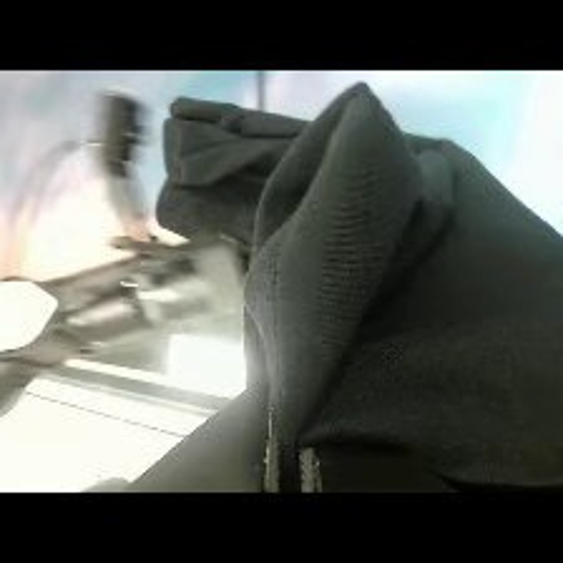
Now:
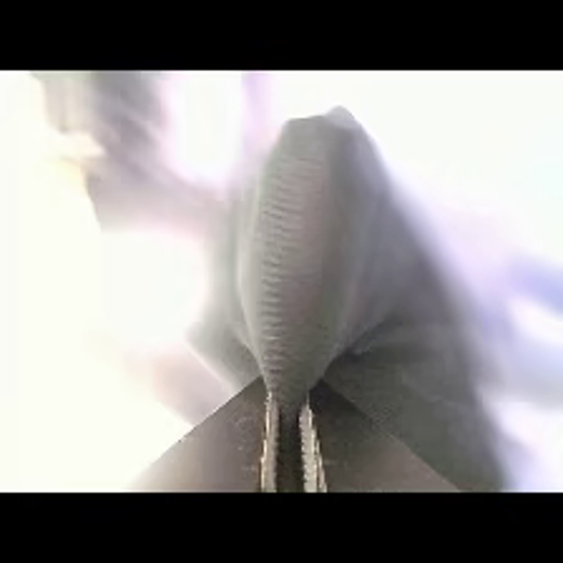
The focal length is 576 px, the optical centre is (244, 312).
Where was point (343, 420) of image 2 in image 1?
on the gripper
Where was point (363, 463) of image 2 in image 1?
on the gripper
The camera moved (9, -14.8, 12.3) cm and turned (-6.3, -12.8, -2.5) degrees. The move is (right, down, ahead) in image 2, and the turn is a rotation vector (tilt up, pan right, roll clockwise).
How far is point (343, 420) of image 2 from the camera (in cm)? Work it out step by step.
Match in image 1: it moves with the camera, so can't triangulate
Depth ≈ 13.6 cm
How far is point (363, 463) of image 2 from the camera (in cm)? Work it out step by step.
Match in image 1: it moves with the camera, so can't triangulate
Depth ≈ 11.5 cm
